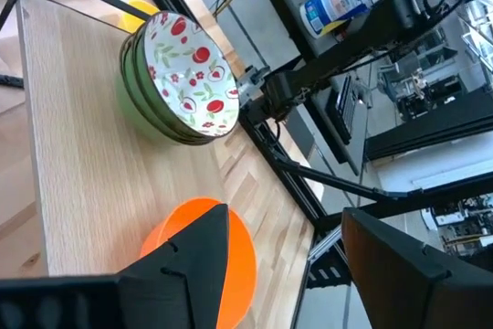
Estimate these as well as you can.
Prompt: In 3D, how far are the fingertips from the orange bowl at column 238, row 282 (meters)? Answer in a sentence.
Response: Distance from the claw tips to the orange bowl at column 238, row 282 is estimated at 0.22 m.

Prompt: How far left/right, up/down and in/out from the fingertips is the white patterned mini bowl at column 192, row 77 (meters)? Answer in a sentence.
Response: The end effector reaches the white patterned mini bowl at column 192, row 77 with its fingertips after moving 0.09 m to the left, 0.04 m up and 0.23 m forward.

